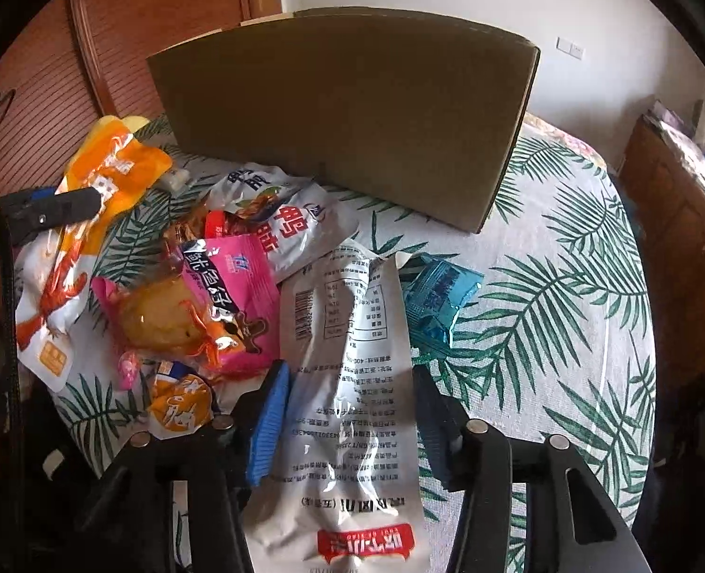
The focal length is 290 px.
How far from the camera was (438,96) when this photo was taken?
11.2 centimetres

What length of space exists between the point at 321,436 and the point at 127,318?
112mm

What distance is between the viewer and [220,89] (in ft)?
0.525

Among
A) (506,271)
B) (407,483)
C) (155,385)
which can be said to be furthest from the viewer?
(506,271)

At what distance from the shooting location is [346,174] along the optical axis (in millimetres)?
185

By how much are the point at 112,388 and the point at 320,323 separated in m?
0.131

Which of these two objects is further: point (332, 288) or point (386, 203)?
point (386, 203)

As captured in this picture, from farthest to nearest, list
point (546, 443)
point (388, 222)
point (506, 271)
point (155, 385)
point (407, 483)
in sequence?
1. point (388, 222)
2. point (506, 271)
3. point (155, 385)
4. point (407, 483)
5. point (546, 443)

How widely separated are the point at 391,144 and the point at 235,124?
12.8 centimetres

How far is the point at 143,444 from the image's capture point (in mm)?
58

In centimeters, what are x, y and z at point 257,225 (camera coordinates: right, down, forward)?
(-5.5, -3.6, 16.0)

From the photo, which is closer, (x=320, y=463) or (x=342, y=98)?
(x=320, y=463)

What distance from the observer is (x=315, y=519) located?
7.2 centimetres

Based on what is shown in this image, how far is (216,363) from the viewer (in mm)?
117

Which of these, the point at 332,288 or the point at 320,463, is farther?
the point at 332,288

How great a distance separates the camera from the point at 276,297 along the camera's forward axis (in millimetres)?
144

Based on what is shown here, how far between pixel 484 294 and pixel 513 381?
0.168ft

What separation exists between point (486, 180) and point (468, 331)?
0.265ft

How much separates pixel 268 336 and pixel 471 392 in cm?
10.0

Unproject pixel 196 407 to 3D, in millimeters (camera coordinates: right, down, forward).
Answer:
(-69, 53, 106)

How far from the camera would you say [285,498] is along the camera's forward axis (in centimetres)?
7.7

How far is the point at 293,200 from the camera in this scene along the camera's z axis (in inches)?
6.68

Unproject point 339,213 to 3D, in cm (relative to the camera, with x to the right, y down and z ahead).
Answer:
(-0.7, -4.3, 16.6)
